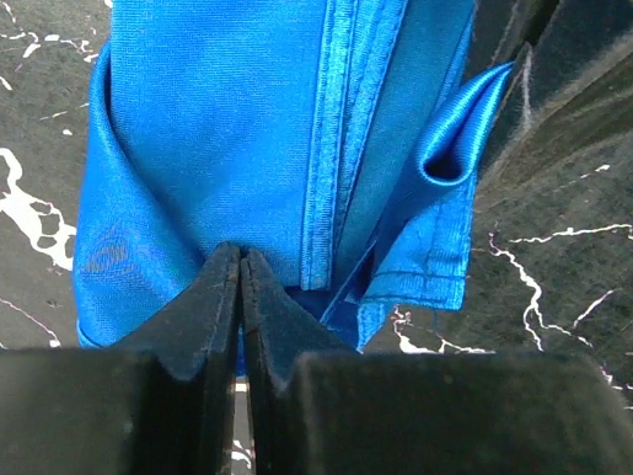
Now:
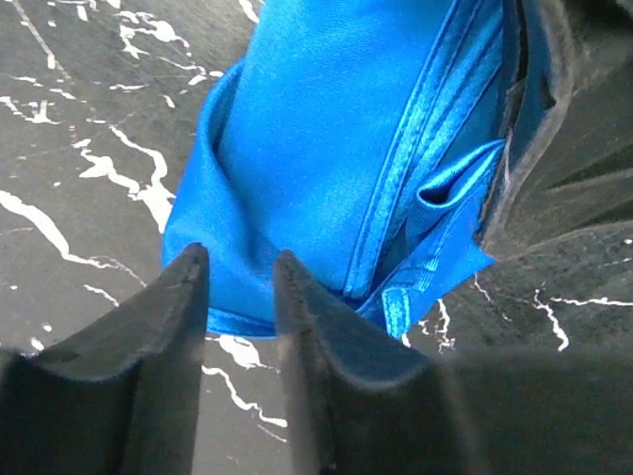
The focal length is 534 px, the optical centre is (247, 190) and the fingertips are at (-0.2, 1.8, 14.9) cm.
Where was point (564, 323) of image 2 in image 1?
[531, 267]
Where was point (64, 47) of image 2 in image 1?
out of view
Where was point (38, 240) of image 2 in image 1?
out of view
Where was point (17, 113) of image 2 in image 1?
out of view
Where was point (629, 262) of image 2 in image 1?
[589, 179]
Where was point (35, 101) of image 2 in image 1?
out of view
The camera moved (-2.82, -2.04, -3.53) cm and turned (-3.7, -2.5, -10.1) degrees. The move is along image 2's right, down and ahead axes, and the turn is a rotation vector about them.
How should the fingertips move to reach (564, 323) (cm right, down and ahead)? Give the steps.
In image 1: (531, 267)
Lens distortion: small
Without the rotation = (531, 267) rotated by (3.7, 2.5, 10.1) degrees = (543, 285)
Parallax in y = 285 - 323 = -38 px
Pixels from centre = 285 - 190 = 95 px
Depth = (focal length * move down - pixels from centre * move ahead) / parallax = (534 * (-2.04) - 95 * (-3.53)) / (-38) = (-1089.36 - (-335.35)) / (-38) = -754.01 / (-38) = 19.8 cm
Right of the camera ~ 11.9 cm
Down from the camera ~ 5.0 cm
From the fingertips = (right, down, depth) - fingertips = (11.9, 5.0, 19.8) - (-0.2, 1.8, 14.9) = (12.1, 3.2, 4.9) cm
Is that point where the fingertips would close? no
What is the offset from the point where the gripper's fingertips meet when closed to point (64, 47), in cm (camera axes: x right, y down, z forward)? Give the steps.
In image 1: out of view, so can't triangulate
Depth ~ 18.4 cm
Right of the camera = (x - centre x) * depth / focal length = (64 - 247) * 18.4 / 534 = -6.3 cm
Down from the camera = (y - centre y) * depth / focal length = (47 - 190) * 18.4 / 534 = -4.9 cm
From the fingertips = (right, down, depth) - fingertips = (-6.3, -4.9, 18.4) - (-0.2, 1.8, 14.9) = (-6.1, -6.7, 3.5) cm
Is that point where the fingertips would close? no
